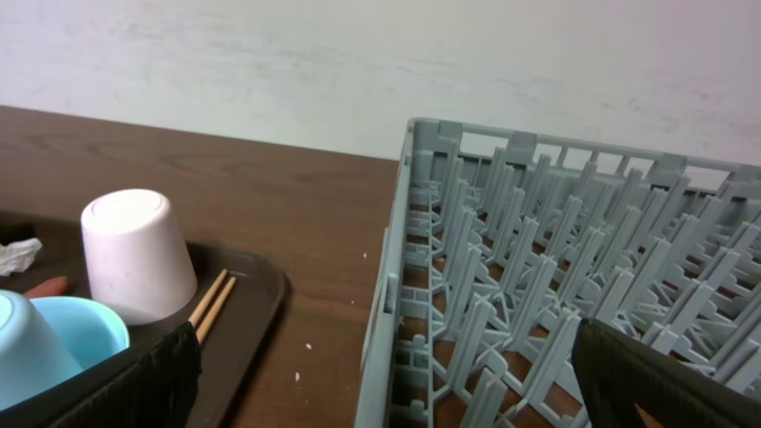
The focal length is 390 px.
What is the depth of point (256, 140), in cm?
62.2
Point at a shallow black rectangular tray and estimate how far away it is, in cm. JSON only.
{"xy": [233, 339], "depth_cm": 28.9}
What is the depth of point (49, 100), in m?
0.625
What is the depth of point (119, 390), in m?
0.068
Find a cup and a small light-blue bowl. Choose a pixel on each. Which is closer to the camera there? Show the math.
Cup: at (140, 275), depth ≈ 27.3 cm
Small light-blue bowl: at (88, 326), depth ≈ 24.2 cm
Depths: 24.2 < 27.3
Closer: small light-blue bowl
